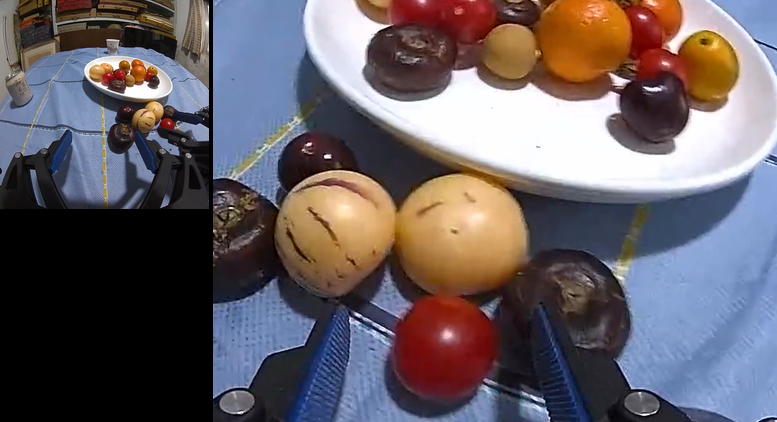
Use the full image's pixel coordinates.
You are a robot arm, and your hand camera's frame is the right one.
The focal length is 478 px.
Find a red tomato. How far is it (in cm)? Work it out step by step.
Location: (445, 346)
Opposite edges: (392, 340), (497, 359)
Apparent size = √((497 − 392)² + (359 − 340)²) = 107 px
Physical size ≈ 2.9 cm
Distance = focal length × physical size ÷ apparent size = 478 × 2.9 ÷ 107 = 13.0 cm
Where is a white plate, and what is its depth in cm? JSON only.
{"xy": [733, 160], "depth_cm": 16.5}
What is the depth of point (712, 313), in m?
0.154
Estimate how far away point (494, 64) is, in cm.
22.1
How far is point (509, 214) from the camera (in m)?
0.148
